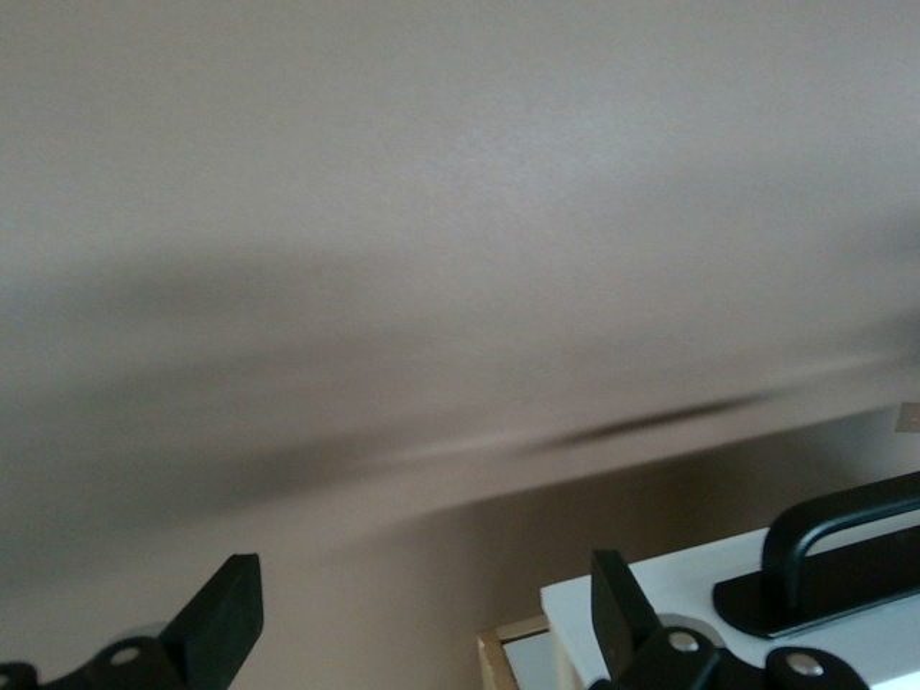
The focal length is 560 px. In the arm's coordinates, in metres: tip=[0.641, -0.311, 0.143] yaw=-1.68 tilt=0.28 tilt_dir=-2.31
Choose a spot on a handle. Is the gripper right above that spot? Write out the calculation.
Handle: pixel (815, 518)
Going straight down, the gripper lands at: (383, 401)
Offset right in the picture ≈ 0.135 m
Offset up in the picture ≈ -0.005 m
Picture right, in the arm's axes = (cos(yaw), sin(yaw)) = (cos(-1.68), sin(-1.68)) = (-0.109, -0.994)
Picture up, in the arm's axes = (-sin(yaw), cos(yaw)) = (0.994, -0.109)
Move = offset right * picture right + offset up * picture up = 0.135 * (-0.109, -0.994) + (-0.005) * (0.994, -0.109) = (-0.020, -0.134) m
Target = tip + move = (0.641, -0.311) + (-0.020, -0.134) = (0.621, -0.445) m
Length of the move = sqrt((-0.020)^2 + (-0.134)^2) = 0.135 m
Lined up (within 0.02 m)? 0.135 >= 0.02, so no
